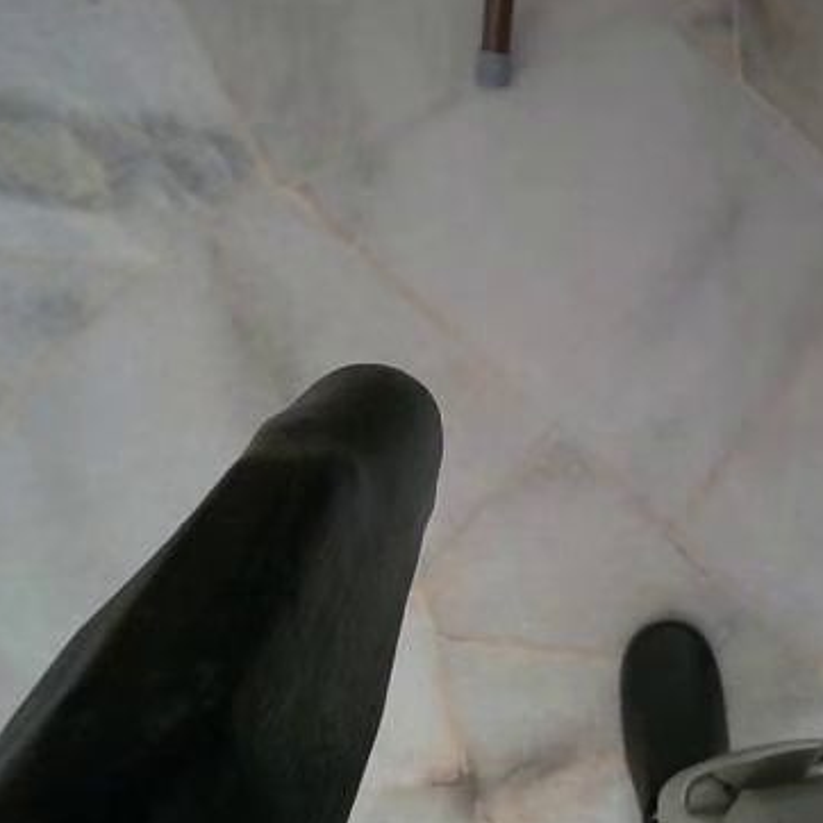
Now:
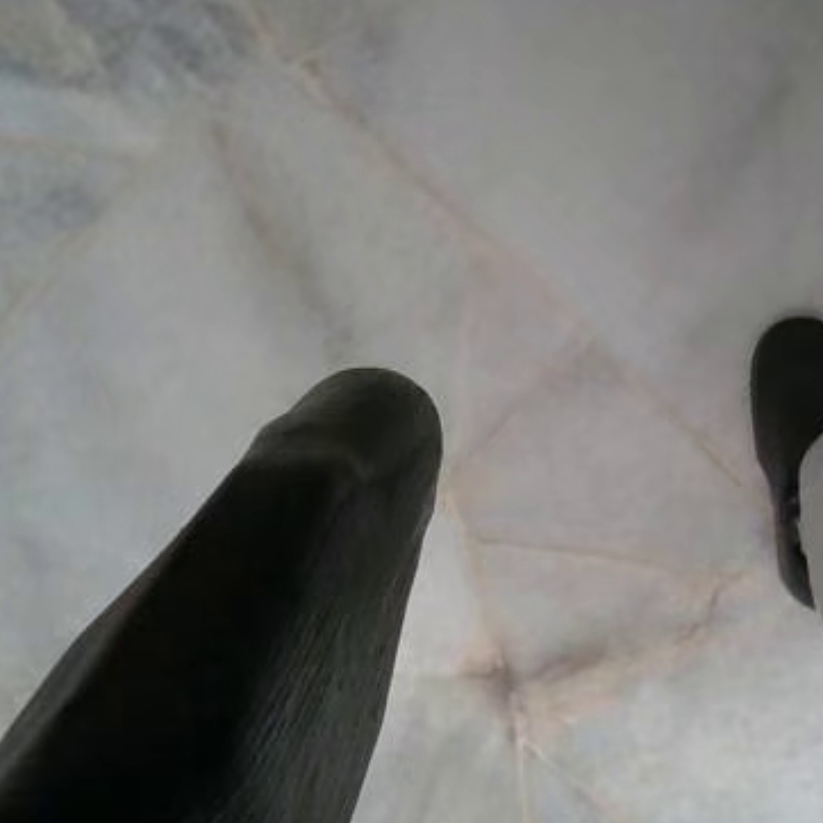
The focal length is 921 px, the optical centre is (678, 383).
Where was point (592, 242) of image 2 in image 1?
[563, 346]
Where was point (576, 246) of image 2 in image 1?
[548, 350]
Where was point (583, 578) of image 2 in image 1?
[552, 677]
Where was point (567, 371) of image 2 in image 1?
[538, 468]
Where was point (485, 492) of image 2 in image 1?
[455, 589]
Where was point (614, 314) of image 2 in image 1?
[584, 414]
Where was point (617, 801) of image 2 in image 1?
out of view
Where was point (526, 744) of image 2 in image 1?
out of view
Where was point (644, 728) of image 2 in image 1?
out of view
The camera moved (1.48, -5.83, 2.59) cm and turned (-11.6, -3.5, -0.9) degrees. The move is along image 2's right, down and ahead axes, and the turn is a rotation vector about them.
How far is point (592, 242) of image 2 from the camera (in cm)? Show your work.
Match in image 1: (563, 346)
Lens distortion: small
Corrected for the turn = (563, 346) rotated by (11.6, 3.5, 0.9) degrees = (620, 154)
Disparity in y = 154 - 242 = -88 px
Pixels from centre = 154 - 383 = -229 px
Depth = (focal length * move down - pixels from centre * move ahead) / disparity = (921 * (-5.83) - (-229) * 2.59) / (-88) = (-5369.43 - (-593.11)) / (-88) = -4776.32 / (-88) = 54.3 cm
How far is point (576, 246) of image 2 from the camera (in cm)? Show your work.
Match in image 1: (548, 350)
Lens distortion: small
Corrected for the turn = (548, 350) rotated by (11.6, 3.5, 0.9) degrees = (604, 158)
Disparity in y = 158 - 246 = -88 px
Pixels from centre = 158 - 383 = -225 px
Depth = (focal length * move down - pixels from centre * move ahead) / disparity = (921 * (-5.83) - (-225) * 2.59) / (-88) = (-5369.43 - (-582.75)) / (-88) = -4786.68 / (-88) = 54.4 cm
